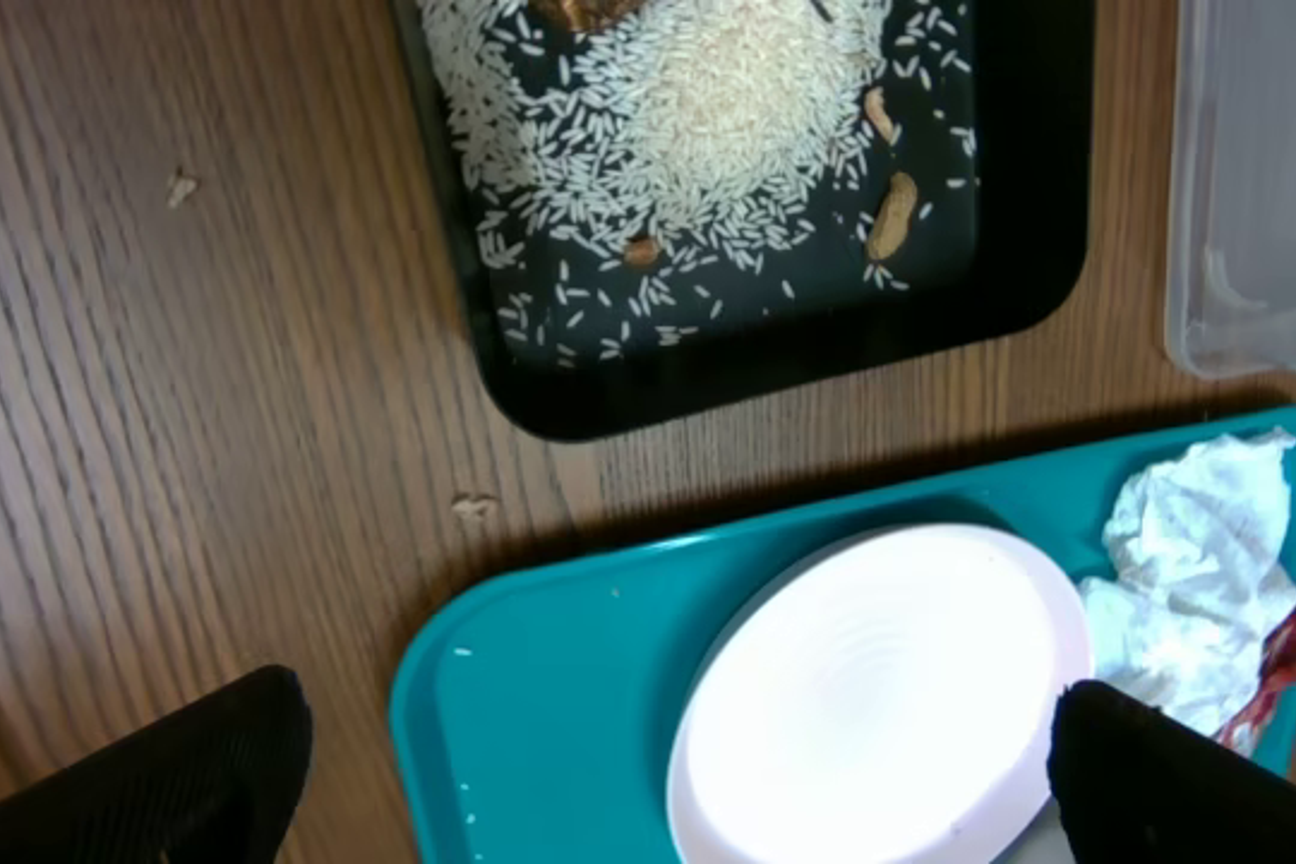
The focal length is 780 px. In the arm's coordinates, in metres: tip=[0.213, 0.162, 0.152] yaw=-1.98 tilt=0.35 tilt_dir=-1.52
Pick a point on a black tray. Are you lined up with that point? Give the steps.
Black tray: at (987, 260)
Where the gripper would land: (531, 418)
Error right in the image ≈ 0.161 m
Error up in the image ≈ 0.039 m
Image right, in the arm's axes = (cos(yaw), sin(yaw)) = (cos(-1.98), sin(-1.98)) = (-0.398, -0.917)
Image up, in the arm's axes = (-sin(yaw), cos(yaw)) = (0.917, -0.398)
Move = error right * image right + error up * image up = 0.161 * (-0.398, -0.917) + 0.039 * (0.917, -0.398) = (-0.028, -0.163) m
Goal = tip + move = (0.213, 0.162) + (-0.028, -0.163) = (0.185, -0.001) m
Length of the move = sqrt((-0.028)^2 + (-0.163)^2) = 0.165 m
Lined up (within 0.02 m)? 0.165 >= 0.02, so no
